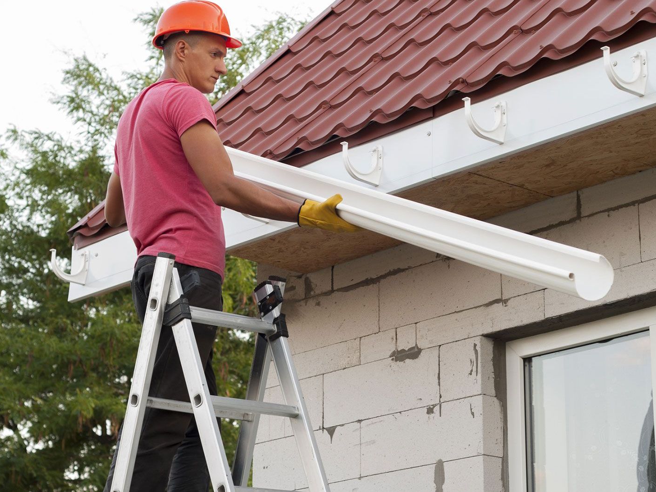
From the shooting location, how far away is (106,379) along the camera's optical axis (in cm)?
1504

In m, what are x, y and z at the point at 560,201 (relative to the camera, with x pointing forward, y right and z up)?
(4.31, 0.96, 0.18)

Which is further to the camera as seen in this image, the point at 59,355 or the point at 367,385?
the point at 59,355

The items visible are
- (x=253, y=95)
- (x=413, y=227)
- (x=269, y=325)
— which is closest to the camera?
(x=413, y=227)

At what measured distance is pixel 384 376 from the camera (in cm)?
474

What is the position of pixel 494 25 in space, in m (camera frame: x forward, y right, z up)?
(4.40, 0.70, 0.93)

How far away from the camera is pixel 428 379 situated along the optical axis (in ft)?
14.9

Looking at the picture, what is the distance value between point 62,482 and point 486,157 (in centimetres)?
1184

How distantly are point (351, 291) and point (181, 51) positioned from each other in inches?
69.6

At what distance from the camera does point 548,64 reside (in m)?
3.57

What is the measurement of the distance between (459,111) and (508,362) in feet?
4.05

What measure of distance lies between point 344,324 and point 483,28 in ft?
4.98

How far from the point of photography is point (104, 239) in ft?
16.6

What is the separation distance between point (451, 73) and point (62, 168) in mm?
12961

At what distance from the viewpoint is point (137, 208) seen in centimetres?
343

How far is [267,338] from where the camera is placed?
11.4 ft

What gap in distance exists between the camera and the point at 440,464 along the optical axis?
4.37 meters

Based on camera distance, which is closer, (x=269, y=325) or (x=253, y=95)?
(x=269, y=325)

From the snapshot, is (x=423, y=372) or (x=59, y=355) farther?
(x=59, y=355)

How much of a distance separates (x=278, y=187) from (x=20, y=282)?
1333cm

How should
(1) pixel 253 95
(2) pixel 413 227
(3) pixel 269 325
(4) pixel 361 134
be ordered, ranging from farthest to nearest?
(1) pixel 253 95 > (4) pixel 361 134 > (3) pixel 269 325 > (2) pixel 413 227

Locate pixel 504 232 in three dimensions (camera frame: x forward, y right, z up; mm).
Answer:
(2700, 455, 35)

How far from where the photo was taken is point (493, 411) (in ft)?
14.3
